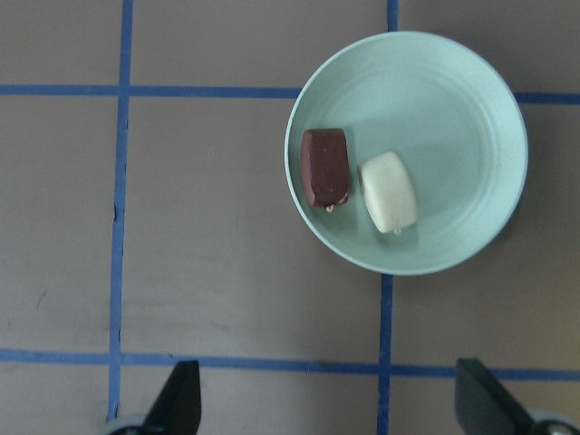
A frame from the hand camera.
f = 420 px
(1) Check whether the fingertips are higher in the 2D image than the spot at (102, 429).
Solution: yes
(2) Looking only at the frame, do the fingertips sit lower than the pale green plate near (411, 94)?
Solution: yes
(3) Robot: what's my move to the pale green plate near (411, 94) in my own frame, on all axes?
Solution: 92 mm to the right, then 144 mm up, then 221 mm forward
